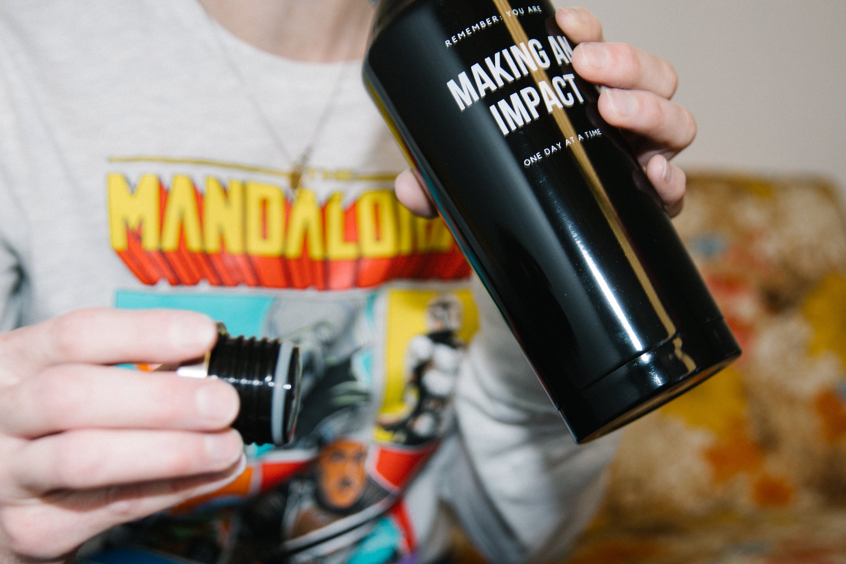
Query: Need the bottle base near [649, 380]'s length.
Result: Approximately 70 mm.
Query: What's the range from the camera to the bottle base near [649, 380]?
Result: Approximately 262 mm.
